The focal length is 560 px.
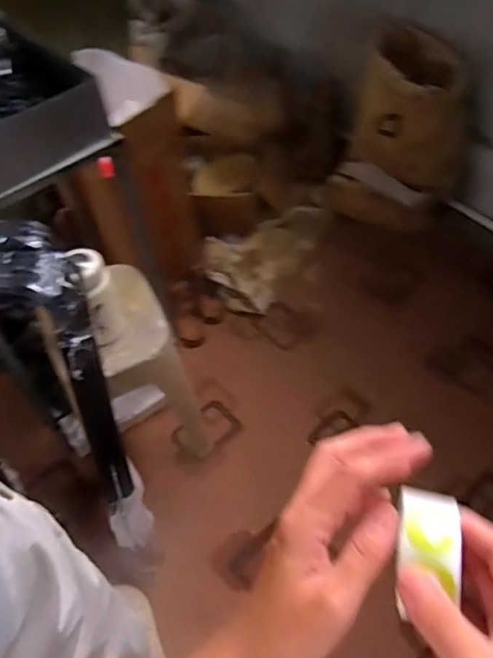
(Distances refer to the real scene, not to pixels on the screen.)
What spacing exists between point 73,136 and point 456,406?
1.282 meters

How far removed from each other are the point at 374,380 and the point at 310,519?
1431mm

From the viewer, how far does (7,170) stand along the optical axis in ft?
3.343

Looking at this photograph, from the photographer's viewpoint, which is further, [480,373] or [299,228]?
[299,228]

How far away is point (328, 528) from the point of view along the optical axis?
27.4 centimetres

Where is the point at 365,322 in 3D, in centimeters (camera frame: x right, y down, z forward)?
(37.9, -2.2, 178.1)

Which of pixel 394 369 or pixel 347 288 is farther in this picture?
pixel 347 288

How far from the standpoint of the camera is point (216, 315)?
5.943ft

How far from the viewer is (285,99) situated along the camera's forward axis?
2.206 meters

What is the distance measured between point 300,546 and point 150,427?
4.491 ft

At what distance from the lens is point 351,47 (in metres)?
1.902

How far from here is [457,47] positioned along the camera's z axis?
5.468 feet

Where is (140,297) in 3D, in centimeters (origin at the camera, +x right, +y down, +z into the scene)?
(-24.4, -7.3, 128.1)

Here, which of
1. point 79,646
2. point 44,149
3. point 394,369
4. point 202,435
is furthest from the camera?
point 394,369

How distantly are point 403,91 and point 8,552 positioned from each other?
65.87 inches

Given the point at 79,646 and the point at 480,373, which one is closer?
the point at 79,646

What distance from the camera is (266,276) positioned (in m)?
1.875

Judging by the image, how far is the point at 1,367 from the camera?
1445 mm

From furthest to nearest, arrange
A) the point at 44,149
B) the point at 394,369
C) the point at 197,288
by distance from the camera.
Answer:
the point at 197,288
the point at 394,369
the point at 44,149

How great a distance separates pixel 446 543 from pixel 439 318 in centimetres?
159.3

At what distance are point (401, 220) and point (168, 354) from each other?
0.982m

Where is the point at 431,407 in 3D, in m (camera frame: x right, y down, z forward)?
(0.559, 0.236, 1.695)

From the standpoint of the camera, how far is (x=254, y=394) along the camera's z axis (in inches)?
65.86
